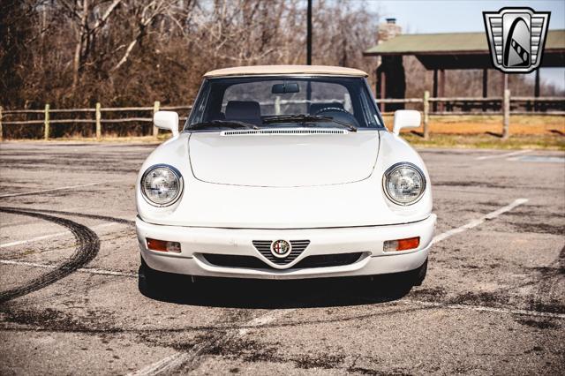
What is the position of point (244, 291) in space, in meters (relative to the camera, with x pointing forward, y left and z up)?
(4.48, 0.24, -0.66)

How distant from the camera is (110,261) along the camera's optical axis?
5.41 m

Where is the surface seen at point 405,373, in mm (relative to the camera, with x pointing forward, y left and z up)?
(3115, -545, -822)

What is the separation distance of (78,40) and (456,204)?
999 inches

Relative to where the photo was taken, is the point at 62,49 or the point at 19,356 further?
the point at 62,49

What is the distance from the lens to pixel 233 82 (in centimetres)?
544

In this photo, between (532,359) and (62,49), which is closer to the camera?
(532,359)

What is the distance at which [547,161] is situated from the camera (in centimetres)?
1537

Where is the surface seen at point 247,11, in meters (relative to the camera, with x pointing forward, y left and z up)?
(43.75, 2.17, 11.00)

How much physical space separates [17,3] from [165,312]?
28.4m

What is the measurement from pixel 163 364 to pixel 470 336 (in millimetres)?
1579

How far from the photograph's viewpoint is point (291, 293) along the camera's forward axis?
14.6 ft

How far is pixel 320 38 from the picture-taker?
62969 mm

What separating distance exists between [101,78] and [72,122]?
332 centimetres

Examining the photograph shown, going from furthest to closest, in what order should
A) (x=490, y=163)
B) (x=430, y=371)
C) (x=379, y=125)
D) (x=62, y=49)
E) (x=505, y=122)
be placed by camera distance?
(x=62, y=49) > (x=505, y=122) > (x=490, y=163) > (x=379, y=125) > (x=430, y=371)

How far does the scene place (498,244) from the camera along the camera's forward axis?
620cm

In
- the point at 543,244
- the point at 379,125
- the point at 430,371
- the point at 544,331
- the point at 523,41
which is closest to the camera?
the point at 430,371

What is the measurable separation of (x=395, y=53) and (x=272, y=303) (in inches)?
1288

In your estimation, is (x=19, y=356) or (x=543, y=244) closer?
(x=19, y=356)

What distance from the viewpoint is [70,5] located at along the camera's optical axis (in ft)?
101

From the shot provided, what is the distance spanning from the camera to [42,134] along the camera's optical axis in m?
27.8

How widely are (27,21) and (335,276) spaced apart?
2879 cm

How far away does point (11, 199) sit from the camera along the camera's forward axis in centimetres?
917
